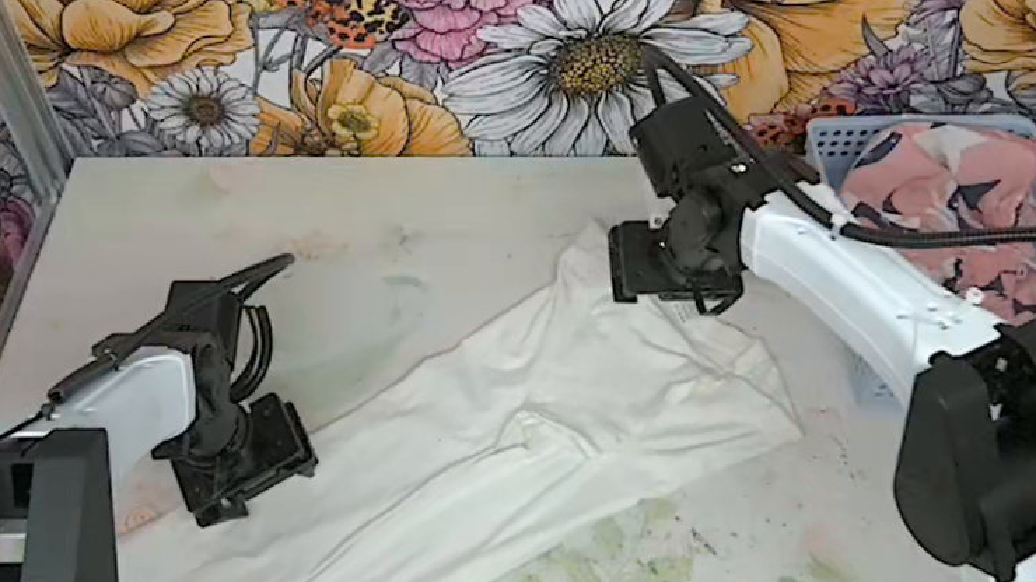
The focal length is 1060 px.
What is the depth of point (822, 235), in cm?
68.0
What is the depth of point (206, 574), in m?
0.919
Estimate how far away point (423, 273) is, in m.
1.142
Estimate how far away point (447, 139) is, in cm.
125.9
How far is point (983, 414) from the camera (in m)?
0.578
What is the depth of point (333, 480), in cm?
97.1
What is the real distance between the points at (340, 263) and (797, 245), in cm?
60.5
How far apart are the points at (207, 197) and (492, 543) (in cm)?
55.6
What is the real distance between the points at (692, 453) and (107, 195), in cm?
73.4
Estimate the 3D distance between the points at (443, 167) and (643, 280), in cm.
43.0
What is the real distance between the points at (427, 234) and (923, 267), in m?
0.523
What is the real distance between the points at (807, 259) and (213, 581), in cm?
57.1
